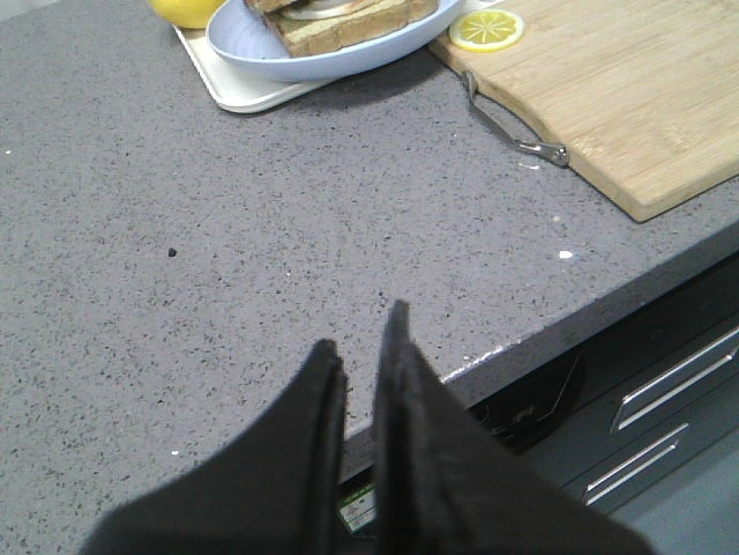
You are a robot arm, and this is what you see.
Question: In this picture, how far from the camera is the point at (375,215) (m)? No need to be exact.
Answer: Approx. 0.36 m.

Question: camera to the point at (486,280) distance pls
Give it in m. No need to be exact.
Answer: Approx. 0.31 m.

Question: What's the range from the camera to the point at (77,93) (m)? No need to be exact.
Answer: Approx. 0.51 m.

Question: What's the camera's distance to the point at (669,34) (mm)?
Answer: Approx. 404 mm.

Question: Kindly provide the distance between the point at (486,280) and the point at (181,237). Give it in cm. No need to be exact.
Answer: Approx. 20 cm.

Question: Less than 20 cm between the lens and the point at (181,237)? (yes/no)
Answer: No.

